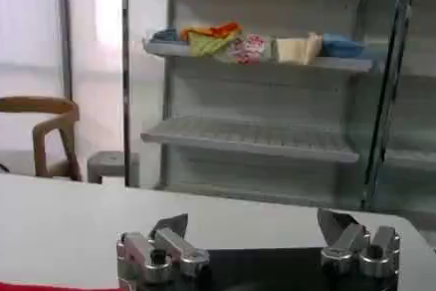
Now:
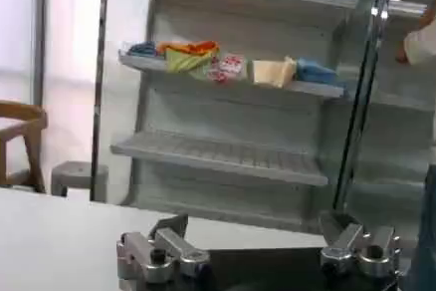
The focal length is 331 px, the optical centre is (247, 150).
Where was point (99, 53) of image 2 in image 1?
[124, 43]
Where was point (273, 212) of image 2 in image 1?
[303, 191]
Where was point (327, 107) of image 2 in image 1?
[354, 82]
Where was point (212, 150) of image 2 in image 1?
[240, 133]
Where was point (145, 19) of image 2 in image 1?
[166, 5]
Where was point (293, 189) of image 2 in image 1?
[322, 168]
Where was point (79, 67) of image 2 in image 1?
[105, 58]
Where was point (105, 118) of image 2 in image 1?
[133, 106]
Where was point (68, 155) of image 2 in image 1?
[101, 145]
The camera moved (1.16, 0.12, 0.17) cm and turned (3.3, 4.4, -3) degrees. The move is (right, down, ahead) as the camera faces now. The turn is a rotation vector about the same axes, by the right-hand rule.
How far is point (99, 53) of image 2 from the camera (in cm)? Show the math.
In image 1: (124, 43)
Lens distortion: small
Corrected for the turn = (124, 43) rotated by (-3.3, -4.4, 3) degrees = (102, 54)
Parallax in x = 102 - 99 = 3 px, too small to triangulate
Depth ≈ 118.4 cm
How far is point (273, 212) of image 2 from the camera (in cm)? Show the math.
In image 1: (303, 191)
Lens distortion: small
Corrected for the turn = (303, 191) rotated by (-3.3, -4.4, 3) degrees = (275, 212)
Parallax in x = 275 - 273 = 2 px, too small to triangulate
Depth ≈ 173.3 cm
